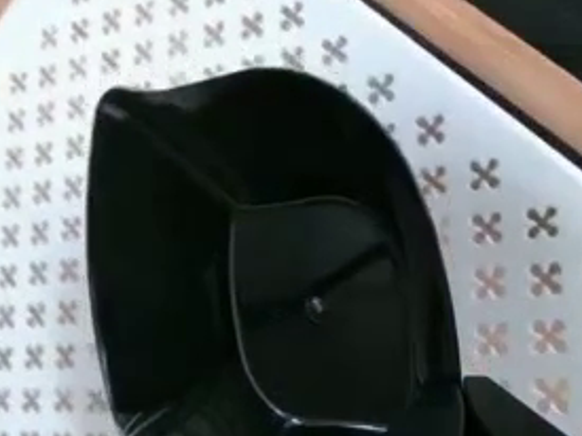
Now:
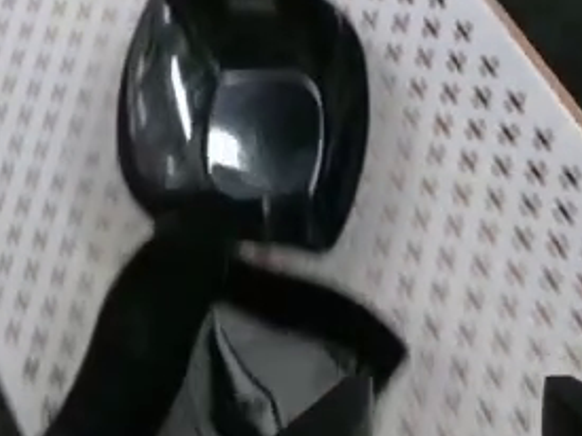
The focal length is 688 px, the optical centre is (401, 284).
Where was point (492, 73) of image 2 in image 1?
[553, 232]
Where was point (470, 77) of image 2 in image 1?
[520, 248]
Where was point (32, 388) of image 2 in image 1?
out of view
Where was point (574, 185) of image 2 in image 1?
out of view
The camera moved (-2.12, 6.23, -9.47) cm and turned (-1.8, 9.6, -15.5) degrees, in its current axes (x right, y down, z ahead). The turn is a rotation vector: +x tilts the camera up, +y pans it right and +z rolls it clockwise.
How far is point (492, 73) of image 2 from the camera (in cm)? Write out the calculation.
In image 1: (553, 232)
Lens distortion: small
With the camera's turn undone = (553, 232) rotated by (1.8, -9.6, 15.5) degrees = (448, 238)
Disparity in y = 238 - 73 = 165 px
Pixels from centre = 238 - 284 = -46 px
Depth = (focal length * move down - pixels from centre * move ahead) / disparity = (688 * 6.23 - (-46) * (-9.47)) / 165 = (4286.24 - 435.62) / 165 = 3850.62 / 165 = 23.3 cm
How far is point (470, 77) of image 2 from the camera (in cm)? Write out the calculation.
In image 1: (520, 248)
Lens distortion: small
With the camera's turn undone = (520, 248) rotated by (1.8, -9.6, 15.5) degrees = (413, 245)
Disparity in y = 245 - 77 = 168 px
Pixels from centre = 245 - 284 = -39 px
Depth = (focal length * move down - pixels from centre * move ahead) / disparity = (688 * 6.23 - (-39) * (-9.47)) / 168 = (4286.24 - 369.33) / 168 = 3916.91 / 168 = 23.3 cm
